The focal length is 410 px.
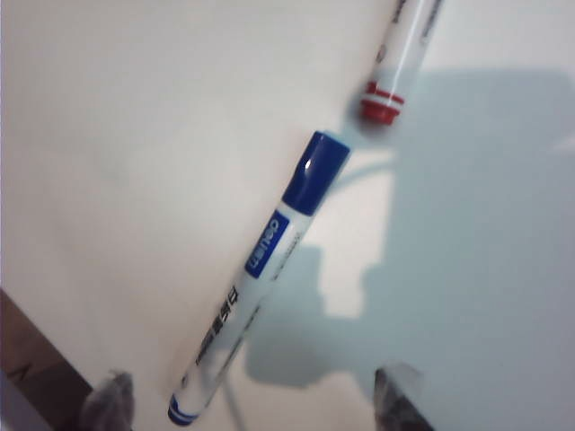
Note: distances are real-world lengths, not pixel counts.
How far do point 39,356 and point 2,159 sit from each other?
10.6cm

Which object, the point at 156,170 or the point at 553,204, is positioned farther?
the point at 156,170

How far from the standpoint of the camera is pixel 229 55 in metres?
0.176

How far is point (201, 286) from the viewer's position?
191mm

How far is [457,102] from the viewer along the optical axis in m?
0.156

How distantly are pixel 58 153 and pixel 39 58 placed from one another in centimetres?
4.6

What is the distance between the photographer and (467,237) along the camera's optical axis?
160 millimetres

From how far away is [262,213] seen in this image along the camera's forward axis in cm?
18.0

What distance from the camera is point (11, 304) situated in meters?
0.221

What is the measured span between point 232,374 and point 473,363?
4.16 inches

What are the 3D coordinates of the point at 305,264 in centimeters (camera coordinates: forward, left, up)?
(17.8, -0.6, -2.2)

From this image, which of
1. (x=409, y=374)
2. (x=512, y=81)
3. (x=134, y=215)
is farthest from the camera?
(x=134, y=215)

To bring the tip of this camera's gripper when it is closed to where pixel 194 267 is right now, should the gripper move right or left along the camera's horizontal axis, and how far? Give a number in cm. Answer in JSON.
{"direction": "left", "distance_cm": 3.7}

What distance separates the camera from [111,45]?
189 millimetres

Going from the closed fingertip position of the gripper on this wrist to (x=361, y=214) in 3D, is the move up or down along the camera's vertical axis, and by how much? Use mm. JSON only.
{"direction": "up", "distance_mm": 37}

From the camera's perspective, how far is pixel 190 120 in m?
0.184

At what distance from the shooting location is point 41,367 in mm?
225

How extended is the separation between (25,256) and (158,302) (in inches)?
3.12

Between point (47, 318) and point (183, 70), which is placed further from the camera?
point (47, 318)

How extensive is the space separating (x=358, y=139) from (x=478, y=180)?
4.8 centimetres

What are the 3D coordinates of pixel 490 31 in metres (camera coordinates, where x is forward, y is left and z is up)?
(0.151, -0.072, 0.067)

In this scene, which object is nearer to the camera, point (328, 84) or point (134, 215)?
point (328, 84)

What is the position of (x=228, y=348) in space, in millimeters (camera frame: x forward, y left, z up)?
(182, 28, -60)

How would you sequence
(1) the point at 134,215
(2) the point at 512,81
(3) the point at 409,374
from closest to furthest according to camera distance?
(2) the point at 512,81 < (3) the point at 409,374 < (1) the point at 134,215

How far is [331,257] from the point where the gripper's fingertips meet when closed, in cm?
8.5

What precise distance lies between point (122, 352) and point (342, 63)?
6.79 inches

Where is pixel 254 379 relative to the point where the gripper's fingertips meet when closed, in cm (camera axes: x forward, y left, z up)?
(9.4, 0.9, -3.9)
